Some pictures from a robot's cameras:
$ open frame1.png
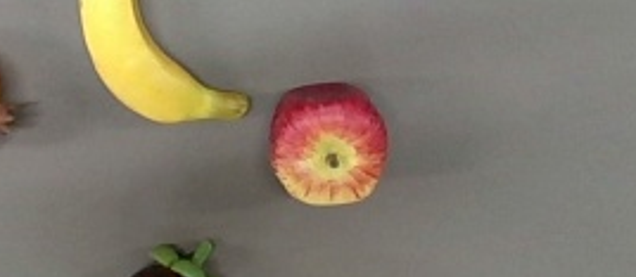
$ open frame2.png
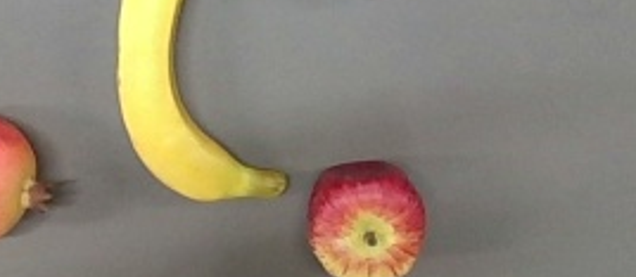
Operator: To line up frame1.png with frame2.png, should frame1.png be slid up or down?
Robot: Down
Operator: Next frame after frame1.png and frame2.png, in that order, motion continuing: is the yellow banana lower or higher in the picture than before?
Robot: Lower
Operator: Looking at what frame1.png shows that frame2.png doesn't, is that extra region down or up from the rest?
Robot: Down
